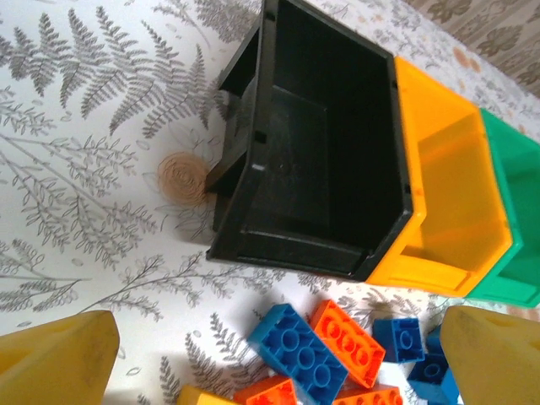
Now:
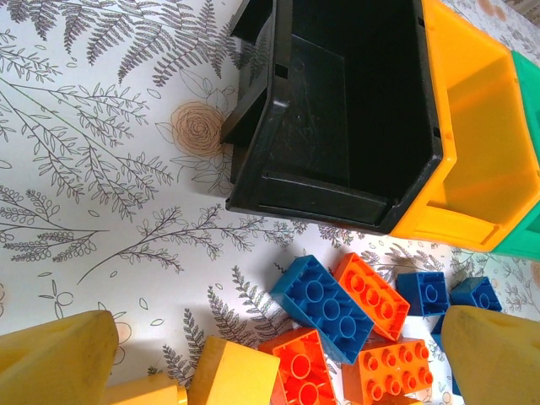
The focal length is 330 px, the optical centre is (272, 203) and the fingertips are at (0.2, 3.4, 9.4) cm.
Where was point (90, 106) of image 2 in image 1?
[81, 158]
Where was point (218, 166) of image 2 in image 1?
[201, 214]
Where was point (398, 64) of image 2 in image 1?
[374, 122]
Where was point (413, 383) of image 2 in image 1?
out of view
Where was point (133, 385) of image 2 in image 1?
out of view
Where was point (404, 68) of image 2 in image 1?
[379, 126]
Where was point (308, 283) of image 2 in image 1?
[284, 331]
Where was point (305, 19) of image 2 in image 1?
[288, 75]
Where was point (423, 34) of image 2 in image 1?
[396, 96]
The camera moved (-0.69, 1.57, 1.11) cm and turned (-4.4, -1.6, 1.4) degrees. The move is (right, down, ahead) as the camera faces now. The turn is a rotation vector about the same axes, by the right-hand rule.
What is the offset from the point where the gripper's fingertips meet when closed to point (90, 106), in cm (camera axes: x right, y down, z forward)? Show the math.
In image 1: (81, 158)
Lens distortion: small
Corrected for the turn = (81, 158) rotated by (4.4, 1.6, -1.4) degrees = (89, 137)
Parallax in y = 137 − 106 = 31 px
Pixels from centre = 137 − 203 = -66 px
Depth = (focal length × move down − pixels from centre × move ahead) ÷ parallax = (330 × 1.57 − (-66) × 1.11) ÷ 31 = (518.1 − (-73.26)) ÷ 31 = 591.36 ÷ 31 = 19.1 cm
Right of the camera ≈ -10.7 cm
Down from the camera ≈ -5.6 cm
From the fingertips = (right, down, depth) − fingertips = (-10.7, -5.6, 19.1) − (0.2, 3.4, 9.4) = (-10.9, -9.0, 9.7) cm
Between the fingers? no
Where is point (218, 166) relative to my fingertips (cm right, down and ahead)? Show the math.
In image 1: (201, 214)
Lens distortion: small
Corrected for the turn = (201, 214) rotated by (4.4, 1.6, -1.4) degrees = (211, 190)
Parallax in y = 190 − 166 = 24 px
Pixels from centre = 190 − 203 = -13 px
Depth = (focal length × move down − pixels from centre × move ahead) ÷ parallax = (330 × 1.57 − (-13) × 1.11) ÷ 24 = (518.1 − (-14.43)) ÷ 24 = 532.53 ÷ 24 = 22.2 cm
Right of the camera = (x − centre x) × depth ÷ focal length = (218 − 272) × 22.2 ÷ 330 = -3.6 cm
Down from the camera = (y − centre y) × depth ÷ focal length = (166 − 203) × 22.2 ÷ 330 = -2.5 cm
From the fingertips = (right, down, depth) − fingertips = (-3.6, -2.5, 22.2) − (0.2, 3.4, 9.4) = (-3.8, -5.9, 12.8) cm
Between the fingers? no
